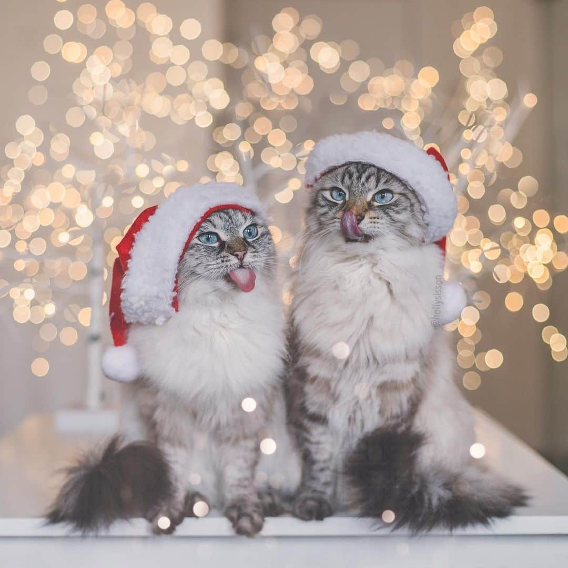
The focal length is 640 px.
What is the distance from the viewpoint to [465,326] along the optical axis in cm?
240

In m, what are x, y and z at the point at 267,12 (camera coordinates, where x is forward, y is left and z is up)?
(2.41, 0.06, 1.03)

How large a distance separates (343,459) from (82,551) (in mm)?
346

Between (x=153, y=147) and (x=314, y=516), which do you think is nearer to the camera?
(x=314, y=516)

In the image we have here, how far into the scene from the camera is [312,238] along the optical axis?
832 mm

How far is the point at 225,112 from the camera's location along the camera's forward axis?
7.78ft

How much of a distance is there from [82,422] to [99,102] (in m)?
0.78

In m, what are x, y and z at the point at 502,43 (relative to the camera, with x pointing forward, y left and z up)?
(2.42, -0.83, 0.91)

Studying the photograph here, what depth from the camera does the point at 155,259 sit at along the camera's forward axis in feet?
2.53

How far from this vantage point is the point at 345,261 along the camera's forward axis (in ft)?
2.64

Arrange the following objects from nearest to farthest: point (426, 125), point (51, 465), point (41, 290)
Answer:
point (51, 465) < point (41, 290) < point (426, 125)

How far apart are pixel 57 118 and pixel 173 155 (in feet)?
1.25

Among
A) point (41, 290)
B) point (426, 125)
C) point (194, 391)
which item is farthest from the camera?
point (426, 125)

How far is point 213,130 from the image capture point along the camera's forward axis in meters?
2.29

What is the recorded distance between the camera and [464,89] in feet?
7.18

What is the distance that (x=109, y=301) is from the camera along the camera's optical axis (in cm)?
88

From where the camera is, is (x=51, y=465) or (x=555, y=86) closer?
(x=51, y=465)

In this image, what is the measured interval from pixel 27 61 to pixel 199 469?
1.71m

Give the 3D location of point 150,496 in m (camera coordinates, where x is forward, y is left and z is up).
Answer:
(0.78, 0.16, -0.26)

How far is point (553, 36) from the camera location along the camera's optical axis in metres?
2.44

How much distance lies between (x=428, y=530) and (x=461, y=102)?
1.62m

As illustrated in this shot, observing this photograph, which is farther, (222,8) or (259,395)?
(222,8)

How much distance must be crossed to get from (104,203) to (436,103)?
44.3 inches
